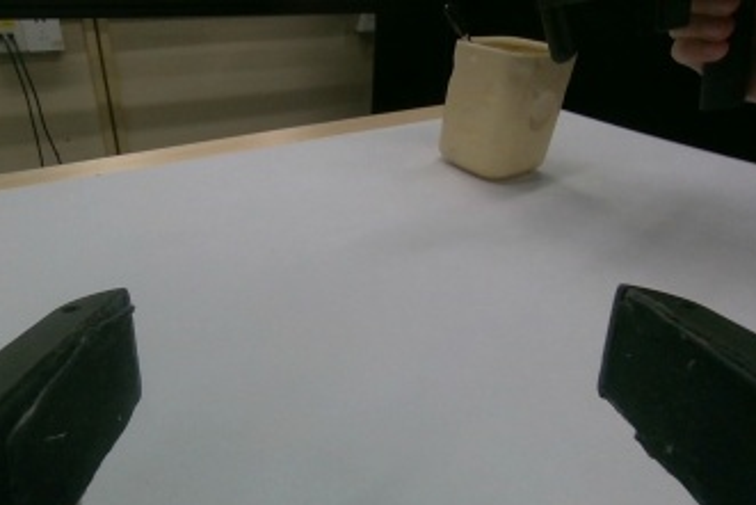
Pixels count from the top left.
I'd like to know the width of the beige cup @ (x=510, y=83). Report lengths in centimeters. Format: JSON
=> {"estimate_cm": 9.5}
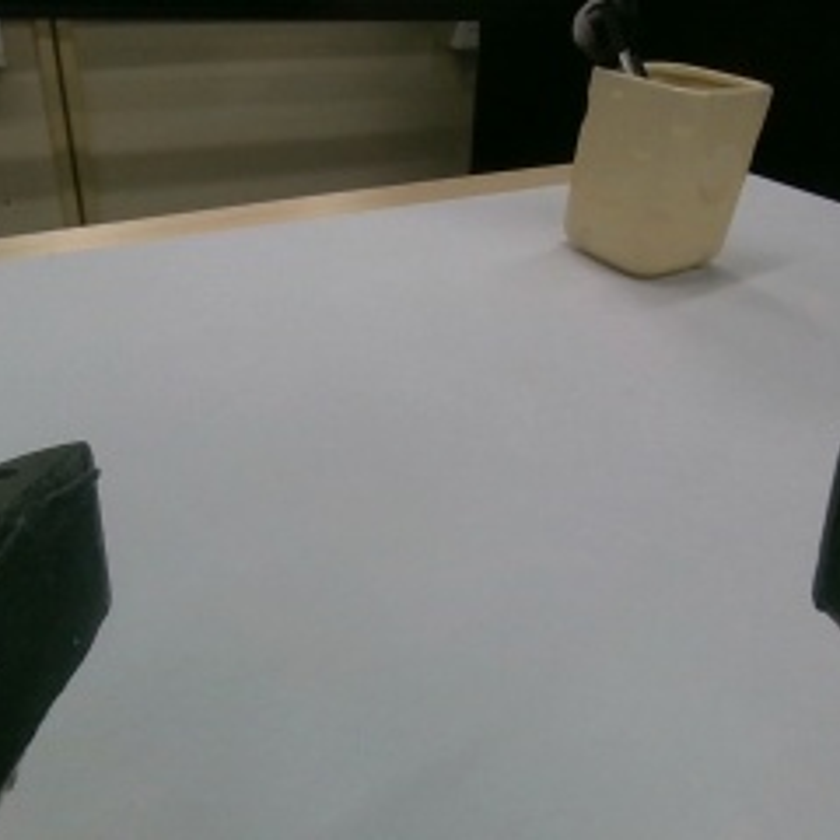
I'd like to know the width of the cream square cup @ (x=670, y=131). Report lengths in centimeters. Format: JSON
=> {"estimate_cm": 9.6}
